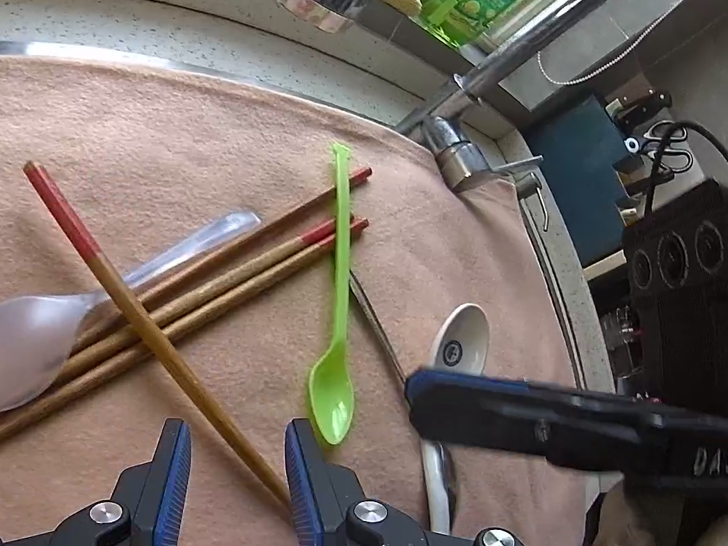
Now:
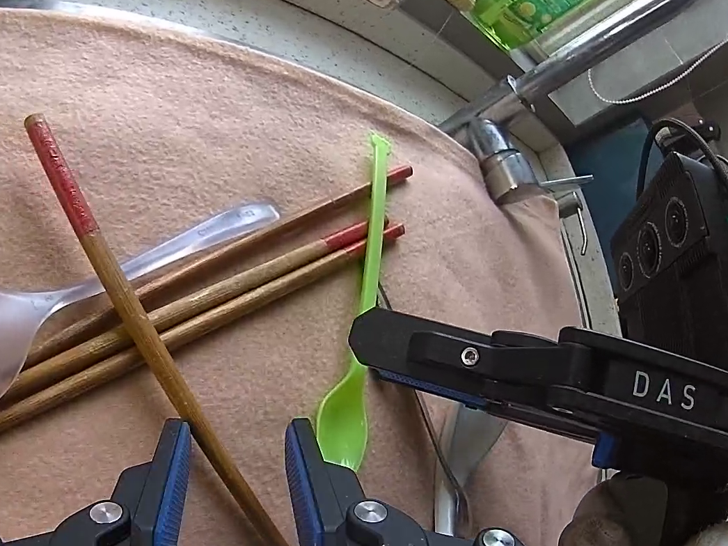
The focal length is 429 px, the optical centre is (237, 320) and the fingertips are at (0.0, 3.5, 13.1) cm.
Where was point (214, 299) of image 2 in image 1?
[214, 291]
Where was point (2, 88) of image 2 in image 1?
[16, 128]
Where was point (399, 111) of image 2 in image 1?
[356, 119]
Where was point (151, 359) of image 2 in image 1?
[158, 351]
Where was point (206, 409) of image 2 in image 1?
[216, 383]
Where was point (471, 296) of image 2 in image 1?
[435, 275]
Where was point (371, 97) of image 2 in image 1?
[330, 109]
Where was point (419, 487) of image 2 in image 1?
[405, 442]
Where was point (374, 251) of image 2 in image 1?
[342, 242]
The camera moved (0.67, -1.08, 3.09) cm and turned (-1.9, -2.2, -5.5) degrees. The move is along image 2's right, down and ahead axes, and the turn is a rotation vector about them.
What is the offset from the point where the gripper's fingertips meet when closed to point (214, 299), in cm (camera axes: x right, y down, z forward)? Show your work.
In image 1: (214, 291)
Lens distortion: small
With the camera's turn undone = (214, 291) rotated by (1.9, 2.2, 5.5) degrees = (234, 275)
Parallax in y = 275 − 299 = -24 px
Pixels from centre = 275 − 320 = -45 px
Depth = (focal length × move down − pixels from centre × move ahead) ÷ parallax = (429 × (-1.08) − (-45) × 3.09) ÷ (-24) = (-463.32 − (-139.05)) ÷ (-24) = -324.27 ÷ (-24) = 13.5 cm
Right of the camera = (x − centre x) × depth ÷ focal length = (214 − 237) × 13.5 ÷ 429 = -0.7 cm
Down from the camera = (y − centre y) × depth ÷ focal length = (299 − 320) × 13.5 ÷ 429 = -0.7 cm
Offset = (right, down, depth) − fingertips = (-0.7, -0.7, 13.5) − (0.0, 3.5, 13.1) = (-0.7, -4.2, 0.4) cm
If I closed now, would that point be between the fingertips? no
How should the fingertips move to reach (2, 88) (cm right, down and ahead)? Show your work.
In image 1: (16, 128)
Lens distortion: too large to triangulate
Estimated depth ≈ 12.9 cm
Right of the camera ≈ -9.1 cm
Down from the camera ≈ -8.9 cm
Offset = (right, down, depth) − fingertips = (-9.1, -8.9, 12.9) − (0.0, 3.5, 13.1) = (-9.1, -12.4, -0.2) cm
If I closed now, would that point be between the fingertips? no
